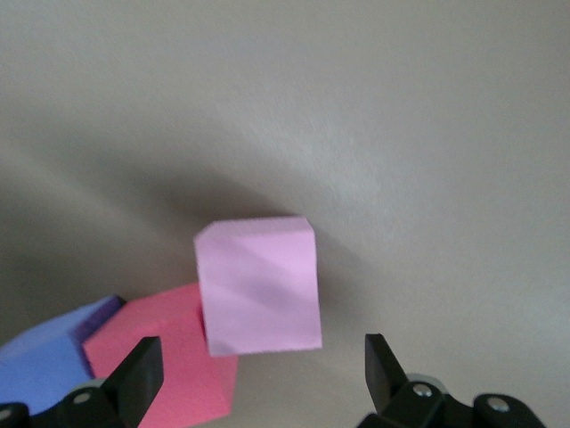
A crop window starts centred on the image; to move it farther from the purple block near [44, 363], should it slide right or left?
right
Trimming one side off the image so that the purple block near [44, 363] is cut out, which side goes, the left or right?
left
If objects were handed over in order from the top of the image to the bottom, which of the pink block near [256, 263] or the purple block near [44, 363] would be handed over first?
the pink block
